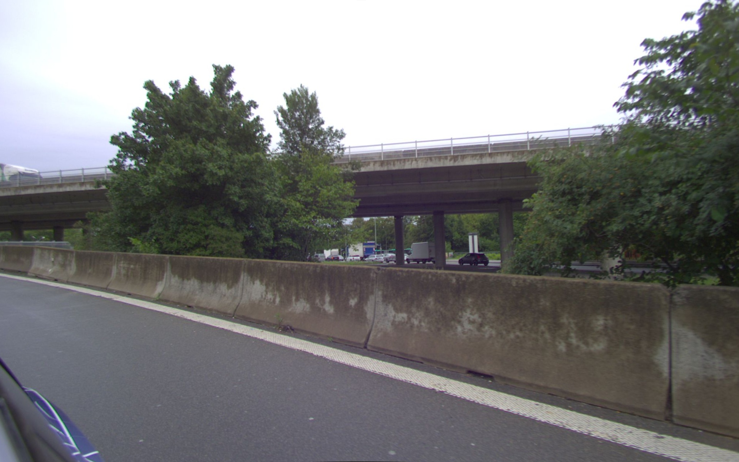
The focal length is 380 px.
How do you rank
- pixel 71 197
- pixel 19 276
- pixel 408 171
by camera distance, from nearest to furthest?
pixel 19 276 → pixel 408 171 → pixel 71 197

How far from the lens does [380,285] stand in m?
29.7

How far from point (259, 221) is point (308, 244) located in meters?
2.95

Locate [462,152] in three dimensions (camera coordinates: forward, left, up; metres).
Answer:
(24.70, -6.37, 4.83)

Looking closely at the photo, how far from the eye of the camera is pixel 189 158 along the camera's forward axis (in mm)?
11252

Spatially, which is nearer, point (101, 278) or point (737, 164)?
point (737, 164)

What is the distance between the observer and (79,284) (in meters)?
11.5

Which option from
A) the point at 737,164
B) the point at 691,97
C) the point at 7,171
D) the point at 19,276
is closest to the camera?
the point at 691,97

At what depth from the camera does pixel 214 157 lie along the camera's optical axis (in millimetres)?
11136

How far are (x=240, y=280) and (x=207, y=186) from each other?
17.8 ft

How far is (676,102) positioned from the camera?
393 centimetres

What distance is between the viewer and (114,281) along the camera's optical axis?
10315mm

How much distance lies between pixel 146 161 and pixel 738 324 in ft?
51.8

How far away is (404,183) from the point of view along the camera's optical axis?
2874cm

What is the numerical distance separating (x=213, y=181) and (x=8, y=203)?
3890 centimetres

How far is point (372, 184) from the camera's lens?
29.4 m

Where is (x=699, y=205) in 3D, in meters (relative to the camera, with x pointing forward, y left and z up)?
(4.69, -4.10, 0.29)

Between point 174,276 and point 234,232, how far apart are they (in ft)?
13.0

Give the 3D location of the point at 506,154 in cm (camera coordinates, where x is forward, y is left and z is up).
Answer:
(2397, -892, 458)

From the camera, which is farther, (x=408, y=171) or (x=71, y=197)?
(x=71, y=197)

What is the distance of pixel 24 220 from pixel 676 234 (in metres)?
61.5

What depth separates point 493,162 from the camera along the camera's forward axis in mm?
23951

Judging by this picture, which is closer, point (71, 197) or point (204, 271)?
point (204, 271)
